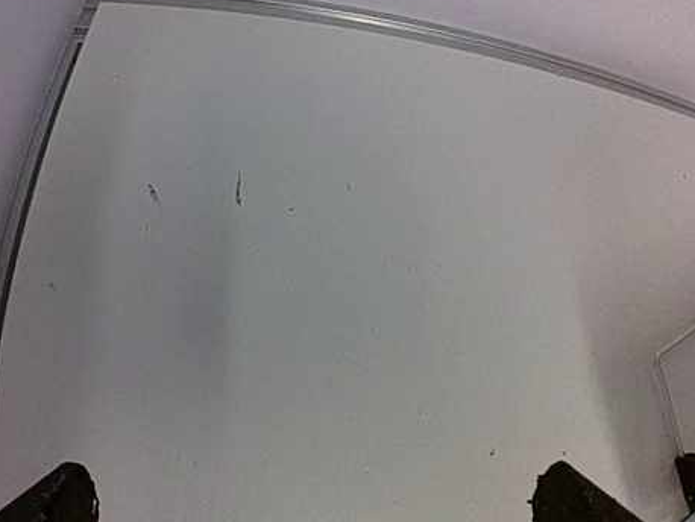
Question: Who is nearer to the camera, pixel (645,398) or pixel (506,509)? Answer in a sentence.
Answer: Pixel (506,509) is in front.

Question: Range to pixel (607,53)? Tell me briefly.
Answer: Depth: 21.4 inches.

Question: At what distance from the camera does pixel (251,172) appear? Tell me briefly.
Answer: 14.9 inches, roughly.

Question: Range to pixel (540,493)? Tell me briefly.
Answer: Looks like 3.8 inches.

Question: How long would a straight line from pixel (61,18) to pixel (645,398) be? Answer in a sentence.
Answer: It comes to 24.1 inches.

Question: How much distance lies between pixel (607,53) and pixel (460,75), point to point? Tell me briefly.
Answer: approx 9.3 inches

